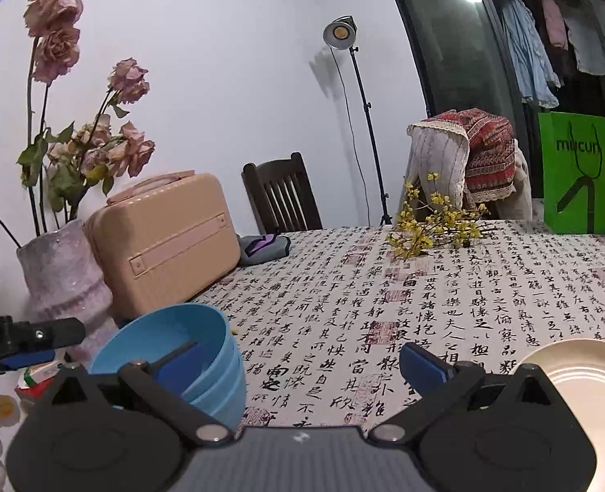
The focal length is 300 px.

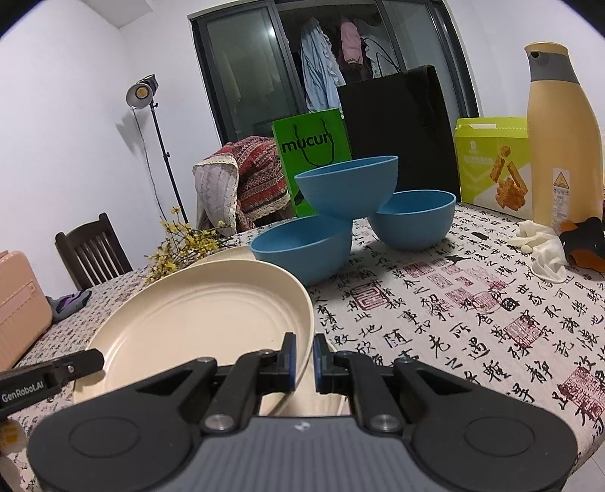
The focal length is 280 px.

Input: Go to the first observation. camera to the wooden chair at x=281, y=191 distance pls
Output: 47.8 in.
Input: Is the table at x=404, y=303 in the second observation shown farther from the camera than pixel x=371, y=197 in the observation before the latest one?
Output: No.
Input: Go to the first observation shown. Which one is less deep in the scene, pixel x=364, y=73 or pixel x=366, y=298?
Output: Pixel x=366, y=298.
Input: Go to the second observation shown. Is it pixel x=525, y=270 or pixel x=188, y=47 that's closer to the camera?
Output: Pixel x=525, y=270.
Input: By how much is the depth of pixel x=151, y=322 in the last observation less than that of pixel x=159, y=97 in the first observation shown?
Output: 20.0 in.
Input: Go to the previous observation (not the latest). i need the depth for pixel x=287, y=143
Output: 52.8 in.
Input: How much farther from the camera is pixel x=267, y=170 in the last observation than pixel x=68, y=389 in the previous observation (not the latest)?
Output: 44.3 in.
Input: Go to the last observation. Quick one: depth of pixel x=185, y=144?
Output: 67.6 in.
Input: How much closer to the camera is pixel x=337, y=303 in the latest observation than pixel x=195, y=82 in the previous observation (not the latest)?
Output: 19.6 in.
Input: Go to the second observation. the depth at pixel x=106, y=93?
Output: 47.8 in.
